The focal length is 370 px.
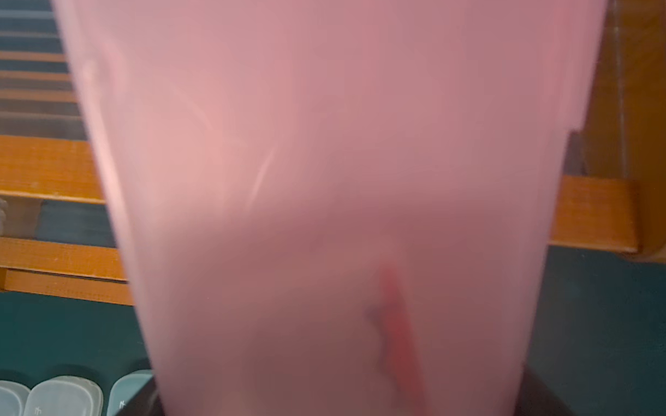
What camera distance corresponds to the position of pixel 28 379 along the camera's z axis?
41.1 cm

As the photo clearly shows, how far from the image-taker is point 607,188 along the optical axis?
4.22 inches

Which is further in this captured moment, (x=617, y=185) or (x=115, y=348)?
(x=115, y=348)

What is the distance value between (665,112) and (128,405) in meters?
0.151

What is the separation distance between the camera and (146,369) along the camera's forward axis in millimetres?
403

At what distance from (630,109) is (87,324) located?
1.637ft

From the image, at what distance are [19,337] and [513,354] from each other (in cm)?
53.2

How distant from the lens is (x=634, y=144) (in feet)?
0.358

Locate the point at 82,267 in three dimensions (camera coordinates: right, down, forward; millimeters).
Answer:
(-165, 36, 240)

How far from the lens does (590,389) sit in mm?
375

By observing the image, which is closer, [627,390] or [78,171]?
[78,171]

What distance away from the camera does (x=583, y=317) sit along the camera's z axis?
384 millimetres

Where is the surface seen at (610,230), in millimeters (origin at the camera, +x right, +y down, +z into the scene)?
(78, 6, 105)

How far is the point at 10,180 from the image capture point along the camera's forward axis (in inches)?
4.68

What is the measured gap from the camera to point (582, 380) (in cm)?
37.6

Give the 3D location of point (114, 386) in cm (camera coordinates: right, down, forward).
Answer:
(-23.3, 17.6, 39.8)

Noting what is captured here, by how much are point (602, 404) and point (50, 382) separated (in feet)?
1.836

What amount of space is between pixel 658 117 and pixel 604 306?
35.5 centimetres

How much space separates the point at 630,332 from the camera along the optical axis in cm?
37.9

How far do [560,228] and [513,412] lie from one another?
0.162 feet

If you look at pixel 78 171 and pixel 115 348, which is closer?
pixel 78 171
